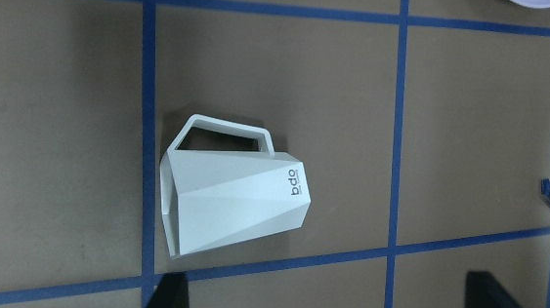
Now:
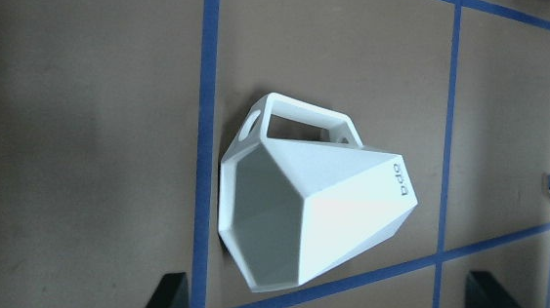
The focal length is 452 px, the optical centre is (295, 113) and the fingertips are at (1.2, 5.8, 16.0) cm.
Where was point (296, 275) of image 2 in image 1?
[179, 248]
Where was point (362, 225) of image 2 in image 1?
[241, 216]
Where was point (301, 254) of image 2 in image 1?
[179, 235]
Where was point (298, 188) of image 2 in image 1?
[176, 187]
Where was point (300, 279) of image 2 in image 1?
[180, 251]
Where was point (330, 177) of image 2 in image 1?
[213, 180]
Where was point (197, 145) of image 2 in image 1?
[142, 153]
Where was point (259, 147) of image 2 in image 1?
[167, 157]
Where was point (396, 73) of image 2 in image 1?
[330, 91]
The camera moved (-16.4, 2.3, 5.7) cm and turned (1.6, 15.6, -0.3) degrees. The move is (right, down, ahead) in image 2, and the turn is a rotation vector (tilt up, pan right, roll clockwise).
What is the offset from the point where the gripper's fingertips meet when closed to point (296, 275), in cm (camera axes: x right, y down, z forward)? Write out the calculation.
Same point in image 1: (179, 248)
Lens distortion: small
Corrected for the turn = (179, 248) rotated by (-1.6, -15.6, 0.3) degrees = (31, 278)
Parallax in x = 31 - 296 = -265 px
Pixels from centre = 31 - 295 = -264 px
Depth = (focal length * move right - pixels from centre * move ahead) / parallax = (452 * (-16.4) - (-264) * 5.7) / (-265) = (-7412.8 - (-1504.8)) / (-265) = -5908 / (-265) = 22.3 cm
Right of the camera = (x - centre x) * depth / focal length = (296 - 295) * 22.3 / 452 = 0.0 cm
Down from the camera = (y - centre y) * depth / focal length = (275 - 113) * 22.3 / 452 = 8.0 cm
From the fingertips = (right, down, depth) - fingertips = (0.0, 8.0, 22.3) - (1.2, 5.8, 16.0) = (-1.2, 2.2, 6.3) cm
Would the fingertips close on that exact spot? no
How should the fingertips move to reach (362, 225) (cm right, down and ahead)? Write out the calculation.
Same point in image 1: (241, 216)
Lens distortion: small
Corrected for the turn = (241, 216) rotated by (-1.6, -15.6, 0.3) degrees = (107, 237)
Parallax in x = 107 - 362 = -255 px
Pixels from centre = 107 - 295 = -188 px
Depth = (focal length * move right - pixels from centre * move ahead) / parallax = (452 * (-16.4) - (-188) * 5.7) / (-255) = (-7412.8 - (-1071.6)) / (-255) = -6341.2 / (-255) = 24.9 cm
Right of the camera = (x - centre x) * depth / focal length = (362 - 295) * 24.9 / 452 = 3.7 cm
Down from the camera = (y - centre y) * depth / focal length = (225 - 113) * 24.9 / 452 = 6.2 cm
From the fingertips = (right, down, depth) - fingertips = (3.7, 6.2, 24.9) - (1.2, 5.8, 16.0) = (2.5, 0.4, 8.9) cm
Would the fingertips close on that exact spot? no
